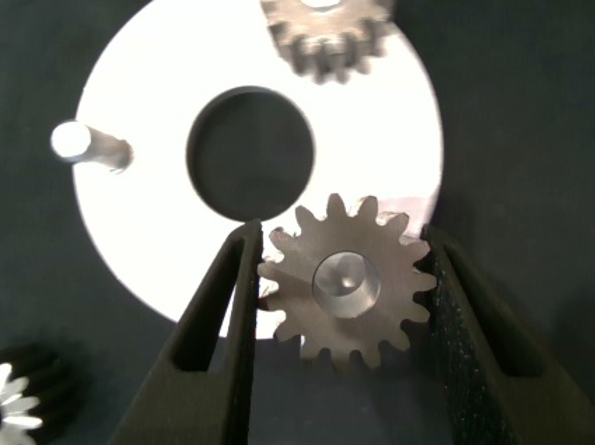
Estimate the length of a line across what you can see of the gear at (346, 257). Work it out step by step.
Real size ~ 3.6 cm
Edge pixels: (344, 203), (350, 352)
Size in pixels = sqrt((350 - 344)**2 + (352 - 203)**2) = 149 px
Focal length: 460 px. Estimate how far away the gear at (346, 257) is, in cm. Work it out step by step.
Distance from the camera = focal length * real size / size in pixels = 460 * 3.6 / 149 = 11.1 cm
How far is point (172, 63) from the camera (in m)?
0.169
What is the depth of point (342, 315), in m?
0.108
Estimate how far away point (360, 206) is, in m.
0.106
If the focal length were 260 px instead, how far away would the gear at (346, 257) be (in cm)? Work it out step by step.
Distance from the camera = focal length * real size / size in pixels = 260 * 3.6 / 149 = 6.3 cm
